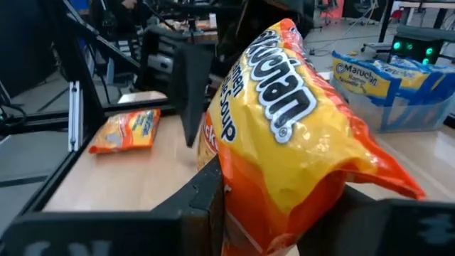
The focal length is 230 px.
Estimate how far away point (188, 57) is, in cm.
18.3
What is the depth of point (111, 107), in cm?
56.2
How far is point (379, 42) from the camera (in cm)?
349.9
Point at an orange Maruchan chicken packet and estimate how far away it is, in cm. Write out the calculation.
Position in the image: (126, 132)
Edges: (96, 135), (156, 127)
Span in pixels = √((156 - 96)² + (135 - 127)²) = 61 px
Real span ≈ 11.3 cm
Depth = focal length · real span / span in pixels = 230 · 11.3 / 61 = 42.6 cm
